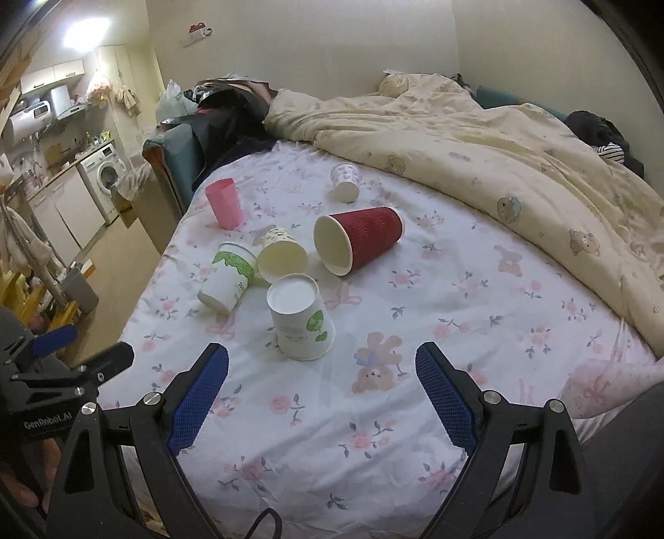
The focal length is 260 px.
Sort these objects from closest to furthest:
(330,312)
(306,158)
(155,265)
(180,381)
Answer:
(180,381), (330,312), (306,158), (155,265)

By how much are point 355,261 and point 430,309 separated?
4.60 inches

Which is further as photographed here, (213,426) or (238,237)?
(238,237)

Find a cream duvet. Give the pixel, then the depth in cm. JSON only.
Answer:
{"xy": [498, 144], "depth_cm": 50.8}

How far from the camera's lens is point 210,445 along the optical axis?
0.196 m

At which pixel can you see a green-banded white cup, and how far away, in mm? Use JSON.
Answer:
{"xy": [228, 282], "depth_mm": 315}

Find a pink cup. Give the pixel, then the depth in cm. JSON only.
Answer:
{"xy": [224, 202], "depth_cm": 46.2}

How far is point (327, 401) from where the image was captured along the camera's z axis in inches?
9.32

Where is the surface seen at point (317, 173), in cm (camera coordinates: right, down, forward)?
(-1.1, -27.0, 64.0)

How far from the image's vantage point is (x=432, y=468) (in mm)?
162

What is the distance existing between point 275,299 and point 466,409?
0.680ft

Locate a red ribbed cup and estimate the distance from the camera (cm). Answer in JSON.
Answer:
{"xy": [360, 235], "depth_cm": 33.2}

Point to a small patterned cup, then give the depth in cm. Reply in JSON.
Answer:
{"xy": [346, 183], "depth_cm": 49.2}

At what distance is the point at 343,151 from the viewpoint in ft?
2.215

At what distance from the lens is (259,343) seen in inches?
11.87

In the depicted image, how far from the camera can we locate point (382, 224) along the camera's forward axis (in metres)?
0.359

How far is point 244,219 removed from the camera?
0.516m

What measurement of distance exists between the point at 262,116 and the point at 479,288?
120.2 centimetres

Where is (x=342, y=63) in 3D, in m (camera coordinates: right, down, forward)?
(0.129, -1.336, 1.192)

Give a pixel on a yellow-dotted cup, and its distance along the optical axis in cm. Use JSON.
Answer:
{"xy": [282, 255], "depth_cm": 34.3}

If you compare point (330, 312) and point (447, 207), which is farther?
point (447, 207)

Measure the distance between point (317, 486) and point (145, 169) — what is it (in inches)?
40.60

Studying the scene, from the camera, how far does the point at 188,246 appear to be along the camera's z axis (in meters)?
0.453
